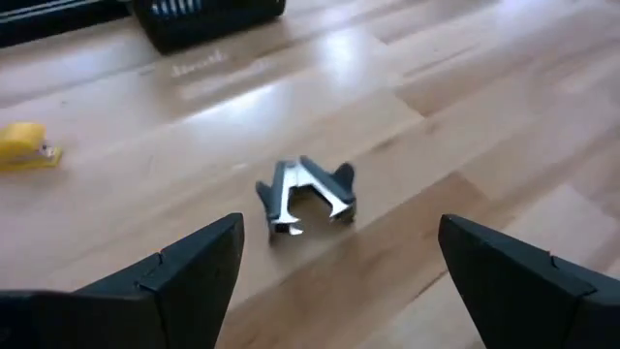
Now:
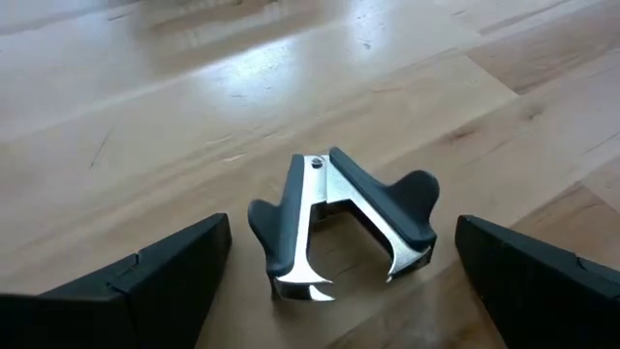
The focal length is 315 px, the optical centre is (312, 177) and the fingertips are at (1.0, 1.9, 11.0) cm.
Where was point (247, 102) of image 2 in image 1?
[244, 129]
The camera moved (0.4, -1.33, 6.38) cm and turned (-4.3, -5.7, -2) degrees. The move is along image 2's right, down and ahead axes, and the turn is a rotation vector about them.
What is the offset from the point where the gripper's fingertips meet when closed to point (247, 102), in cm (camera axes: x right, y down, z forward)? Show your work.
Same point in image 1: (244, 129)
Lens distortion: small
With the camera's turn undone = (244, 129) rotated by (4.3, 5.7, 2) degrees = (278, 104)
Shift in x = 278 - 247 = 31 px
Pixels from centre = 278 - 312 = -34 px
Depth = (focal length · move right - pixels from centre · move ahead) / shift = (315 · 0.4 - (-34) · 6.38) / 31 = (126 - (-216.92)) / 31 = 342.92 / 31 = 11.1 cm
Right of the camera = (x - centre x) · depth / focal length = (247 - 312) · 11.1 / 315 = -2.3 cm
Down from the camera = (y - centre y) · depth / focal length = (102 - 177) · 11.1 / 315 = -2.6 cm
Offset = (right, down, depth) - fingertips = (-2.3, -2.6, 11.1) - (1.0, 1.9, 11.0) = (-3.3, -4.5, 0.1) cm
If I closed now, would that point be between the fingertips? no
